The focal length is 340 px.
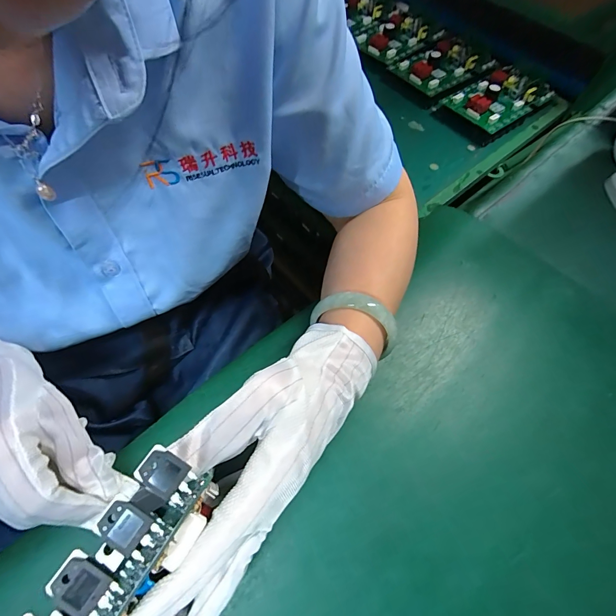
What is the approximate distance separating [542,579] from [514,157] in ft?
2.021

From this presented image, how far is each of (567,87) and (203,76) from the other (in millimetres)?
770

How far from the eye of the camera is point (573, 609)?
23.2 centimetres

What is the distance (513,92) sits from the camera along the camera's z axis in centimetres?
63.3

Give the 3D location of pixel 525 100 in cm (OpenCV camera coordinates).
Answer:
(40.1, -38.3, 62.8)

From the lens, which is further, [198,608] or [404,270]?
[404,270]

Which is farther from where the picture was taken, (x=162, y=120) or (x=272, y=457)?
(x=162, y=120)

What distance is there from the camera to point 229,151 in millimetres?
247

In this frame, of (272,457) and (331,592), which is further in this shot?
(331,592)

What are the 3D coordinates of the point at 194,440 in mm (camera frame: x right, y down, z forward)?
(-58, 68, 175)

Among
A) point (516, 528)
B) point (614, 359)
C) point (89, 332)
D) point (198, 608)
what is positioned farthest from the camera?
point (614, 359)

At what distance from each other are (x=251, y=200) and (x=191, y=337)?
0.605 feet

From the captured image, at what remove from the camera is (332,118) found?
253 mm

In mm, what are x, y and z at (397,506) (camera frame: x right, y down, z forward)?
(67, 150, 257)

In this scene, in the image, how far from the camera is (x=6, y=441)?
191 mm

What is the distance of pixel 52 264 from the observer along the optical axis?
25.6cm

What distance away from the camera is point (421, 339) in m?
0.315

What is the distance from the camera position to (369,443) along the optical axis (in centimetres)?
27.3

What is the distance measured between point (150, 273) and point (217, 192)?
0.294 feet

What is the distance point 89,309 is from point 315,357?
0.653 feet

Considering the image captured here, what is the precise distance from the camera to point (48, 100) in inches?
7.28

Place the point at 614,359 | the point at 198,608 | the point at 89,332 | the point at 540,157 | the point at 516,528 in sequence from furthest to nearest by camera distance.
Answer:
1. the point at 540,157
2. the point at 614,359
3. the point at 89,332
4. the point at 516,528
5. the point at 198,608

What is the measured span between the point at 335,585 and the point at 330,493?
0.055m
